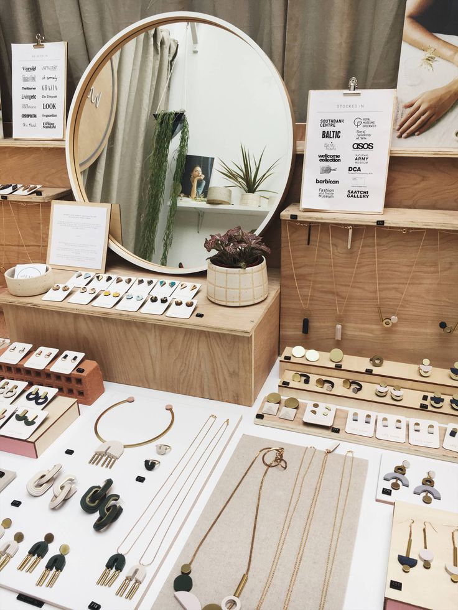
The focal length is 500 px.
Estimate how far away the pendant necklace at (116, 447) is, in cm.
138.2
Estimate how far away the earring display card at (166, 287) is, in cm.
174.3
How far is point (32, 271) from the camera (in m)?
1.779
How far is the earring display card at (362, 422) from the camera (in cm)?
146.3
